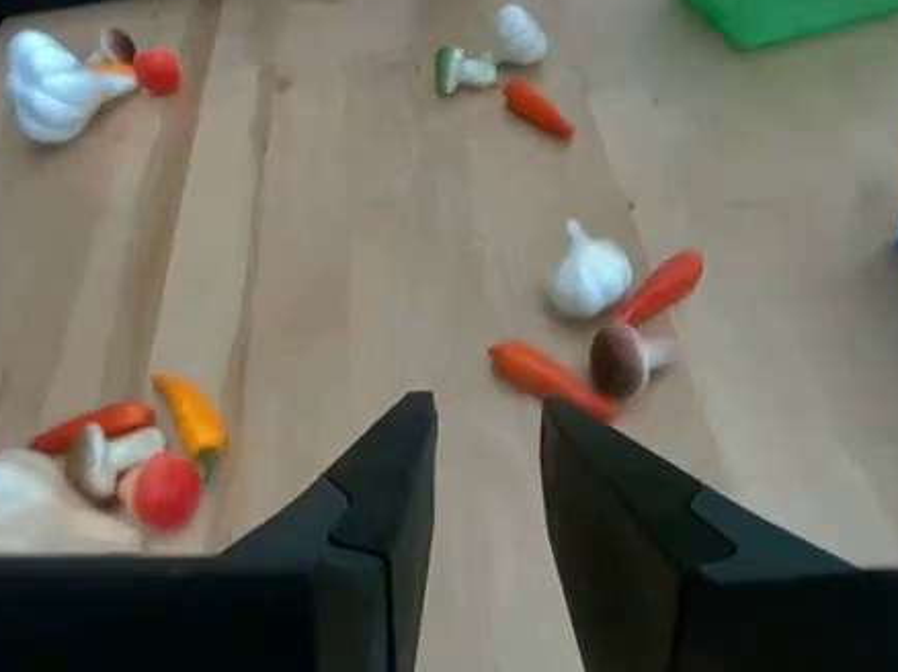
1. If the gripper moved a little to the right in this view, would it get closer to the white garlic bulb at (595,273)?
yes
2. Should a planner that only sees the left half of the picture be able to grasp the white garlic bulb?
no
